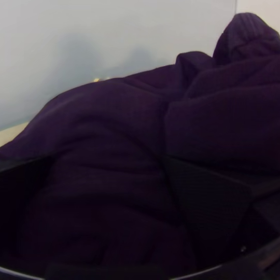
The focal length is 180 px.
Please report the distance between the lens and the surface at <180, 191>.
3.4 inches

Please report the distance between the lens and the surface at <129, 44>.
13.2 inches

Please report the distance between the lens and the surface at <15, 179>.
2.4 inches

